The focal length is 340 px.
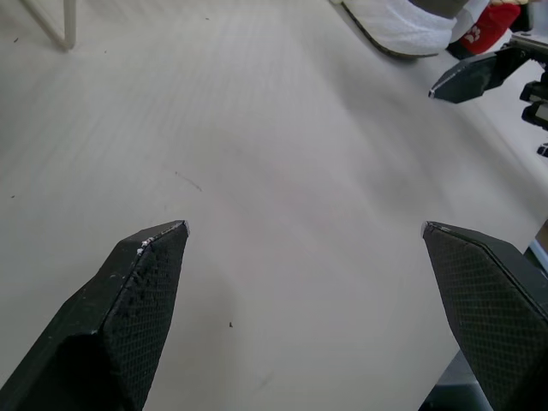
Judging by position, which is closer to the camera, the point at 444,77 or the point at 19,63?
the point at 19,63

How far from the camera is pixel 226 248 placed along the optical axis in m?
0.14

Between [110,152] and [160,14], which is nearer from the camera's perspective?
[110,152]

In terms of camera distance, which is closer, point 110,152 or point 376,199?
point 110,152

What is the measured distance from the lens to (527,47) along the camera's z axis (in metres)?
0.22

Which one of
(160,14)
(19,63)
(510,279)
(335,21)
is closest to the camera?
(510,279)

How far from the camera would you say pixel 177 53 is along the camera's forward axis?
0.585 ft

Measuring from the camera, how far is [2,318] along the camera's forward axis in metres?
0.09

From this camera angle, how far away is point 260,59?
8.31 inches

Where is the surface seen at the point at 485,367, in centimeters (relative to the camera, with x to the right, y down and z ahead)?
(4.5, 3.5, 7.1)

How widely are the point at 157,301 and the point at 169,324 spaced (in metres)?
0.01

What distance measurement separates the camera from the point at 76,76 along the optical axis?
14.2 cm

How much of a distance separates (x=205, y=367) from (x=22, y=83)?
0.13 metres

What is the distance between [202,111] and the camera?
168mm

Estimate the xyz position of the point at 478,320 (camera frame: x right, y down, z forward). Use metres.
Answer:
(0.045, 0.026, 0.074)

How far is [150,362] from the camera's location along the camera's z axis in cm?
7.1

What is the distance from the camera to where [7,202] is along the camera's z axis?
0.11 meters

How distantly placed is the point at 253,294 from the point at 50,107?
0.11m

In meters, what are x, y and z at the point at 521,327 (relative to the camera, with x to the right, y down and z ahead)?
(0.045, 0.023, 0.061)

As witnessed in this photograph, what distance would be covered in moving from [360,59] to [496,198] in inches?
6.39

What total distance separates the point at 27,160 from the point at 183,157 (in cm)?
5.7

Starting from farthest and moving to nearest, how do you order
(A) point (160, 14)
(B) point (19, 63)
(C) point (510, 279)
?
(A) point (160, 14) > (B) point (19, 63) > (C) point (510, 279)

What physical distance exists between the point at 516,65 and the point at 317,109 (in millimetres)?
142
